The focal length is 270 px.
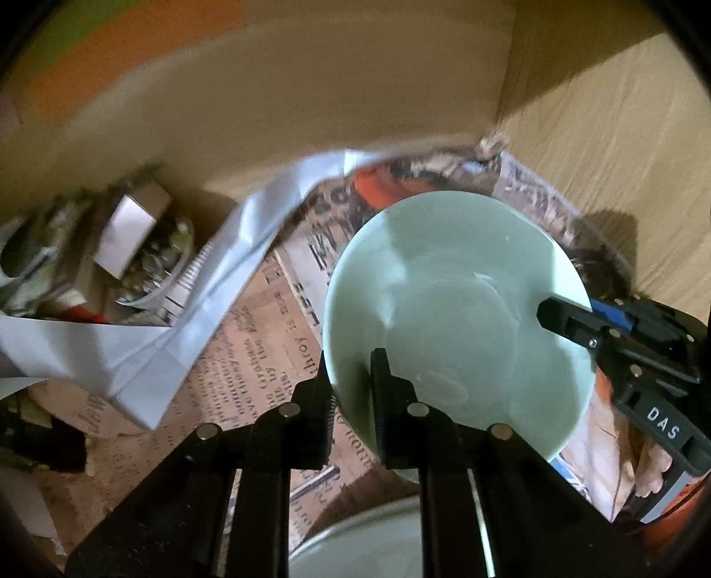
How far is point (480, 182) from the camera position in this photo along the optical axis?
320mm

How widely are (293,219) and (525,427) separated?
10.66 inches

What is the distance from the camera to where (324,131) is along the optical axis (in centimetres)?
25.2

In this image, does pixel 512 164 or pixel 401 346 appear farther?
pixel 512 164

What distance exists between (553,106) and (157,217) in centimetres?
43.0

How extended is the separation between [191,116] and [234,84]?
0.05 meters

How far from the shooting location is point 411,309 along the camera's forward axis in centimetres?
15.7

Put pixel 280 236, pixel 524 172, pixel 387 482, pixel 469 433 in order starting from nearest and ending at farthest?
pixel 469 433 → pixel 387 482 → pixel 280 236 → pixel 524 172

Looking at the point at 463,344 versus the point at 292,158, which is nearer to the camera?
the point at 463,344

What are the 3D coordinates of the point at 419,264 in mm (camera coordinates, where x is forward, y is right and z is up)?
(158, 38, 13)

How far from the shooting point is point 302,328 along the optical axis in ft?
0.68

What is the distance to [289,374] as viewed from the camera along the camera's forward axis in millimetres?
188

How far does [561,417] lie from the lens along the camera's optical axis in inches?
3.88

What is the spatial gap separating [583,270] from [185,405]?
16.79 inches

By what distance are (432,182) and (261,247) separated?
225 mm

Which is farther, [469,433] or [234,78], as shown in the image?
[234,78]

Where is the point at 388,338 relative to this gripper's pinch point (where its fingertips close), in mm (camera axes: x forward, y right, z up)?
(20, 19, 5)

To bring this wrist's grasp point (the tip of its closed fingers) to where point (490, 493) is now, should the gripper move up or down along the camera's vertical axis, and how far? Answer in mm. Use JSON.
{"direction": "down", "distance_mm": 19}

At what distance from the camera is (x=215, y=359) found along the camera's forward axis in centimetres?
19.2

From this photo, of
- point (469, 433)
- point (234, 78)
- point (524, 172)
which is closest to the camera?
point (469, 433)

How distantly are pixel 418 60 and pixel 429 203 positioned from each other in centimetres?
21.3

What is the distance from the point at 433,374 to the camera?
0.14m

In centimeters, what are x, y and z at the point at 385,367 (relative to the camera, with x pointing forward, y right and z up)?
(10.3, 1.2, -3.2)

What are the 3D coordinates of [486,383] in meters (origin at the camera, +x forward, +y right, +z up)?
(0.140, 0.077, -0.057)

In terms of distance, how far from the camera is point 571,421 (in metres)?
0.09

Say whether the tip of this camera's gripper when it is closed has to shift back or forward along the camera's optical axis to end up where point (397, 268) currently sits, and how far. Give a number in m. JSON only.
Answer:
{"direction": "forward", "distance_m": 0.023}

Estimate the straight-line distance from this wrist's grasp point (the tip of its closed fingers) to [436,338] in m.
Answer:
0.05
